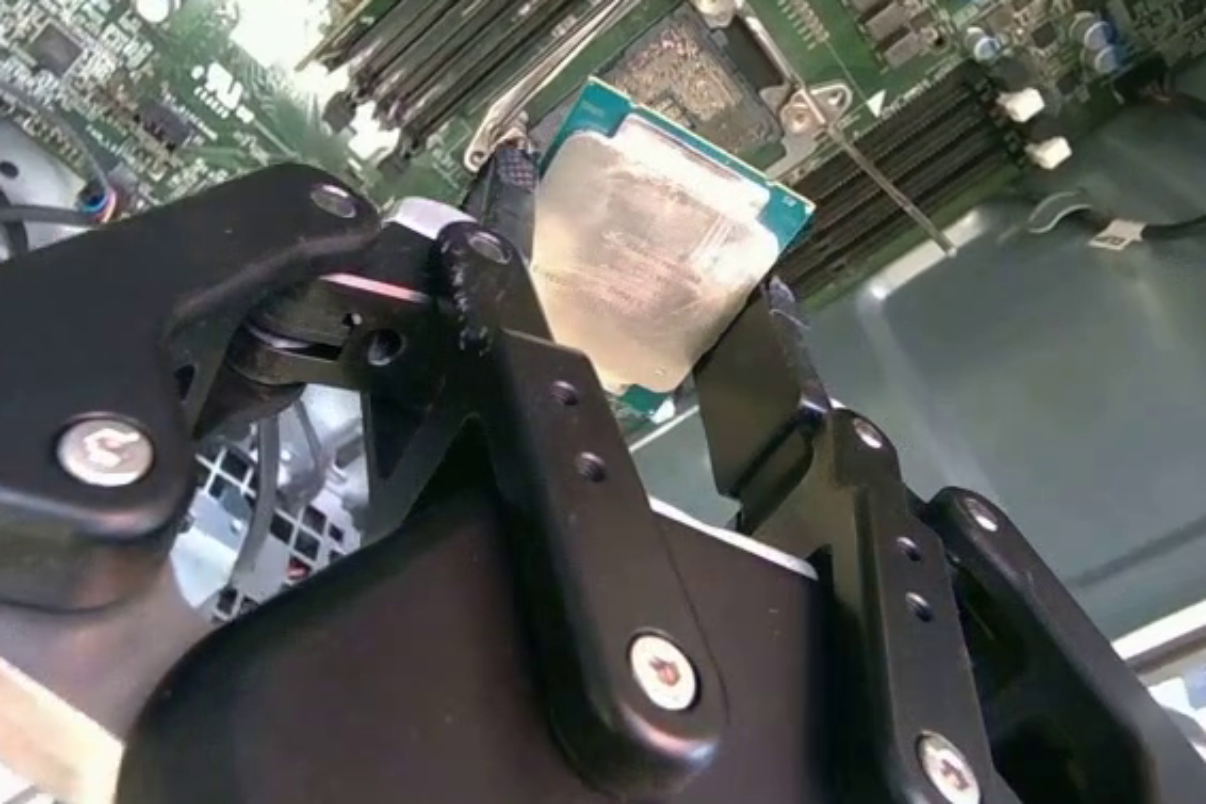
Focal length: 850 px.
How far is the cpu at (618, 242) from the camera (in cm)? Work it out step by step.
Real size ~ 4.1 cm
Edges: (536, 194), (738, 313)
Size in pixels = sqrt((738 - 536)**2 + (313 - 194)**2) = 234 px
Depth = focal length * real size / size in pixels = 850 * 4.1 / 234 = 14.9 cm
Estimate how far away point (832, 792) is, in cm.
6.9
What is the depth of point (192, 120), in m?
0.249
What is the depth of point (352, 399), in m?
0.327
